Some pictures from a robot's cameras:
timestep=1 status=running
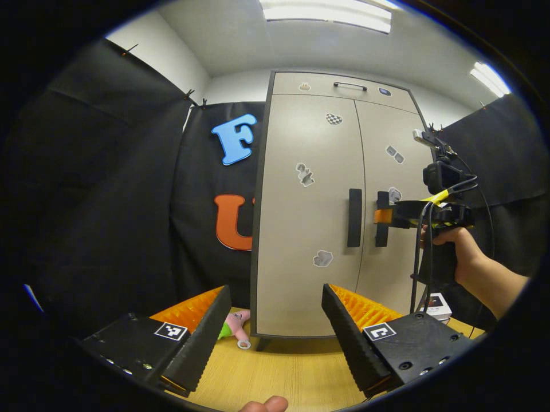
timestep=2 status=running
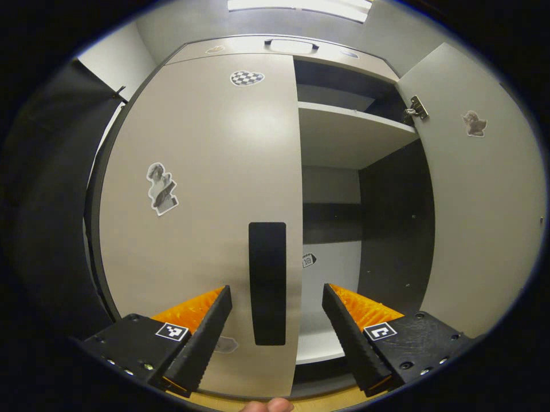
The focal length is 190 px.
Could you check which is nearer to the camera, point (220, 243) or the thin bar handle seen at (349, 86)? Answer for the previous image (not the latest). The thin bar handle seen at (349, 86).
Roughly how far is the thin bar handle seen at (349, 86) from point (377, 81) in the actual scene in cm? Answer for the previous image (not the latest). 13.3 cm.
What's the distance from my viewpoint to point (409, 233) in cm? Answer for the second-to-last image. 36.5 cm.
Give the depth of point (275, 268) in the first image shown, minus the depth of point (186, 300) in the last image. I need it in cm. 24.5 cm.
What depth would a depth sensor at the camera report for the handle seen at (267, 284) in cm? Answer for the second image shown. 13.2 cm.
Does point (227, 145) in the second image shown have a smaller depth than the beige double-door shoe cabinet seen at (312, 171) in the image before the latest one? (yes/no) Yes.
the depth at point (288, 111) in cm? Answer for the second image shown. 18.7 cm.
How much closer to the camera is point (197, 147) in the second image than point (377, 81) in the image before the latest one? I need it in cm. 24.5 cm.
